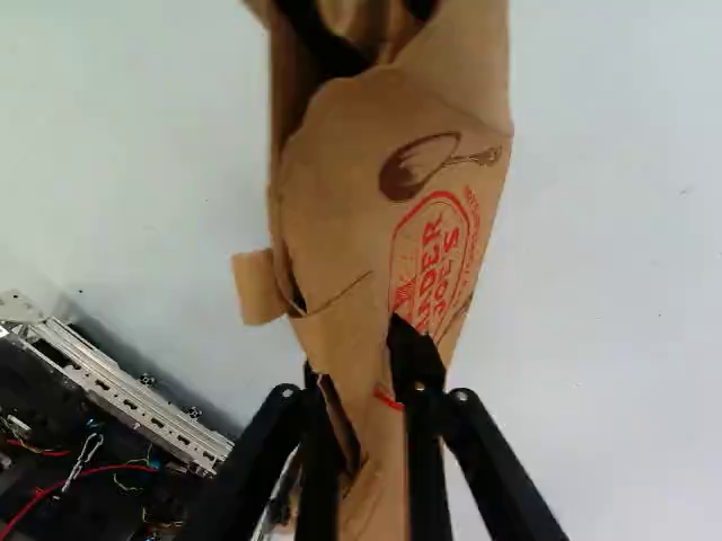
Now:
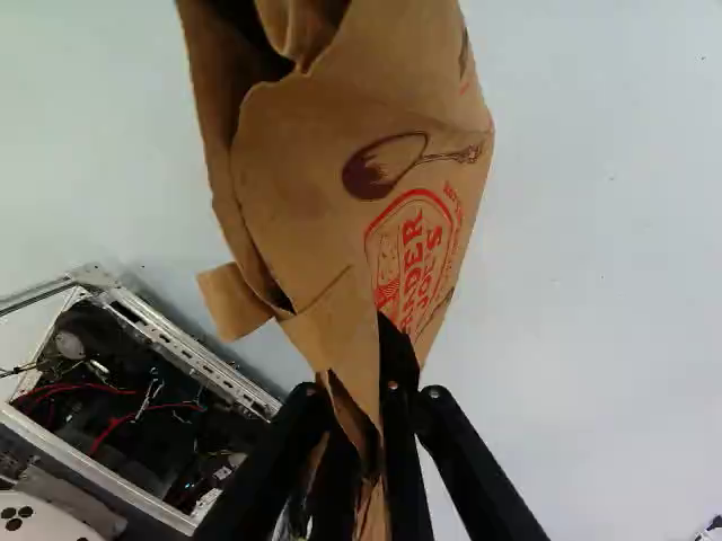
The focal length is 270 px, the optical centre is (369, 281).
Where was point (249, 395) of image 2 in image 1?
[211, 452]
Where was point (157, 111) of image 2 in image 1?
[82, 95]
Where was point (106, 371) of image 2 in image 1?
[28, 429]
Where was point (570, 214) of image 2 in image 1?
[627, 238]
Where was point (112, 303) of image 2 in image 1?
[35, 343]
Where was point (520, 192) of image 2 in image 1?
[564, 207]
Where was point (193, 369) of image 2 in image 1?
[138, 423]
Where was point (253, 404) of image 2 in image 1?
[215, 463]
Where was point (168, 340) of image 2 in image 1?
[107, 388]
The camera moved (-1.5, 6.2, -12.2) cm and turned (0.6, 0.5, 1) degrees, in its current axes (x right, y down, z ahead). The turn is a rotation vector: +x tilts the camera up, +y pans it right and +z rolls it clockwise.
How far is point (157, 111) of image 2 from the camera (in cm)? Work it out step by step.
Same point in image 1: (82, 95)
Lens distortion: too large to triangulate
Depth: about 45.2 cm
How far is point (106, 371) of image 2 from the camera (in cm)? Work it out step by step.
Same point in image 1: (28, 429)
Lens distortion: too large to triangulate
Depth: about 47.3 cm
